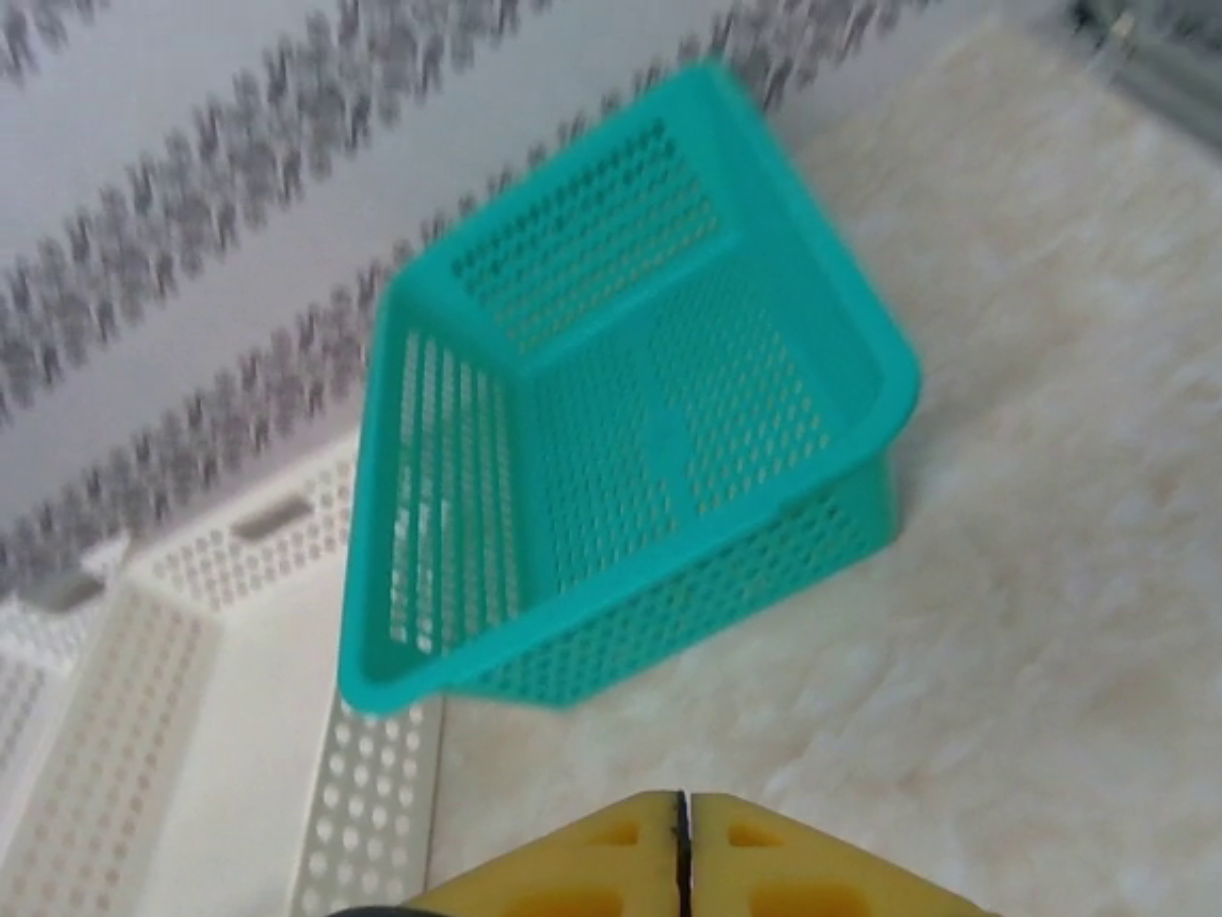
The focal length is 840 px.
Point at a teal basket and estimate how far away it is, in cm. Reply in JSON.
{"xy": [647, 384], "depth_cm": 52.3}
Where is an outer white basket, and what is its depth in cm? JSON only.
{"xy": [210, 805], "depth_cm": 51.8}
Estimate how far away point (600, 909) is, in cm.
7.1
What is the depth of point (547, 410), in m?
0.56
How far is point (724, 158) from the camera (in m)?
0.52
